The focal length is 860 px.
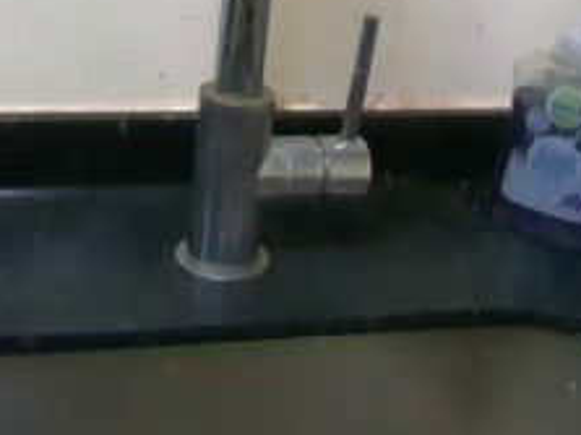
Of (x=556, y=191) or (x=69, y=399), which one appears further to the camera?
(x=556, y=191)

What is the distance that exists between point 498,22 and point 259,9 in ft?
0.709

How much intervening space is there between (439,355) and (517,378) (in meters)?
0.044

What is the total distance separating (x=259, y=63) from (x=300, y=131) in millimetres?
118

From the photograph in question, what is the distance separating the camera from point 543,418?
17.68 inches

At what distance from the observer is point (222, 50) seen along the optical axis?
1.332 ft

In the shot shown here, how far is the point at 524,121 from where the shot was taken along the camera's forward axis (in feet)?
1.686

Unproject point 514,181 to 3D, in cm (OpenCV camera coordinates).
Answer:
(13.2, -2.3, 52.5)

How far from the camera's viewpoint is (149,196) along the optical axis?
50.5 centimetres

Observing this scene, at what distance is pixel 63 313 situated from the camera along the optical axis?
0.393 metres

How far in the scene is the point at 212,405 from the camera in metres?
0.406

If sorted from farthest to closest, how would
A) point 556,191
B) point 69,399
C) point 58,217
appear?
point 556,191 > point 58,217 > point 69,399

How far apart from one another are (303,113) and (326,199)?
0.094 metres

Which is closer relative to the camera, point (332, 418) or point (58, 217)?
point (332, 418)

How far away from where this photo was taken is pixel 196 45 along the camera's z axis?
499 mm

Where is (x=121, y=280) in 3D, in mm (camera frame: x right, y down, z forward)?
(-85, 31, 423)

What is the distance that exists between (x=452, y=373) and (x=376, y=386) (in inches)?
1.56

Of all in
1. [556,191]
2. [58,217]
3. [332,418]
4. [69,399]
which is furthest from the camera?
[556,191]

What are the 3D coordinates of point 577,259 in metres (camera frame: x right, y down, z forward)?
(0.160, 0.023, 0.503)

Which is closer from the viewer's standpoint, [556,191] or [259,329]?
[259,329]

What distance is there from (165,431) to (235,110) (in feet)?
0.507

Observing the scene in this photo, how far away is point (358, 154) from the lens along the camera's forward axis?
1.469 ft

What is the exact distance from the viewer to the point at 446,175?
1.886 ft
